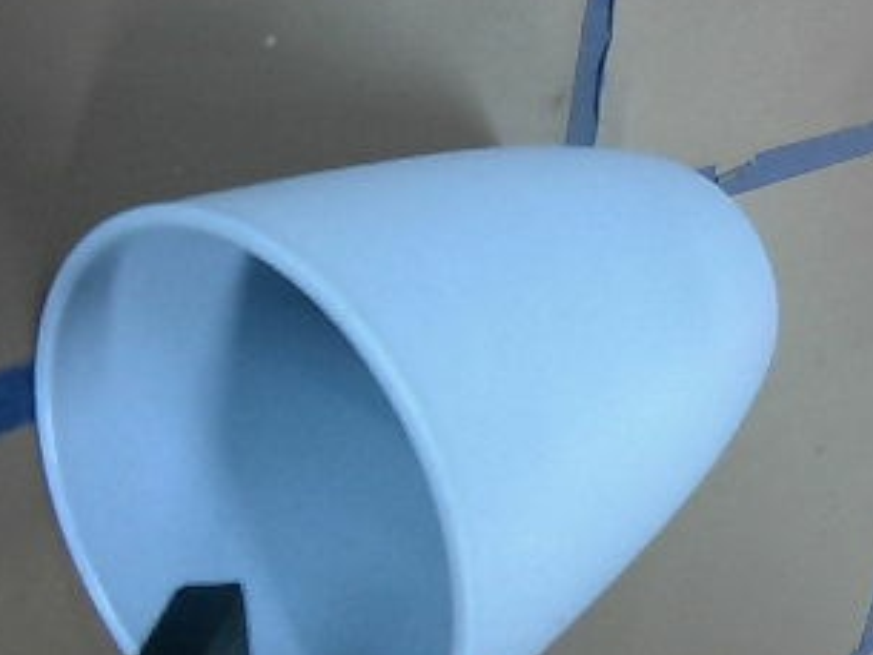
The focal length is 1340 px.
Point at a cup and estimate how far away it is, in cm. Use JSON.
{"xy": [405, 396], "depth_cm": 14.8}
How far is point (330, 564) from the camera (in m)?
0.206
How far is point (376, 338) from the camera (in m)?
0.149
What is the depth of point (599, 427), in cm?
17.4
